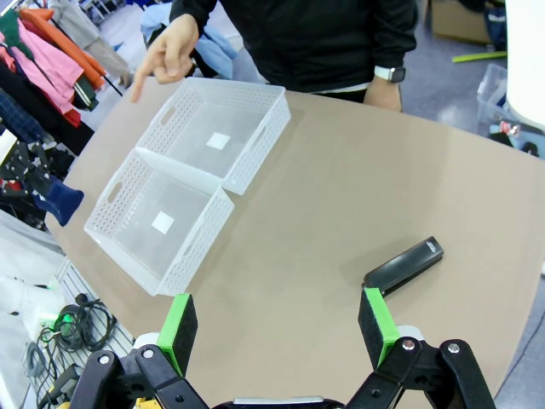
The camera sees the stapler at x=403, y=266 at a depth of 36.4 cm.
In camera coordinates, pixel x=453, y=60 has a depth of 159.1 cm.
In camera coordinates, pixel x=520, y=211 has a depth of 36.2 cm.
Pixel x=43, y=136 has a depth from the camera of 146.7 cm.
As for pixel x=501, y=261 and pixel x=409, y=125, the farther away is pixel x=409, y=125.
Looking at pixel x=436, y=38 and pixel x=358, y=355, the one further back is pixel x=436, y=38.
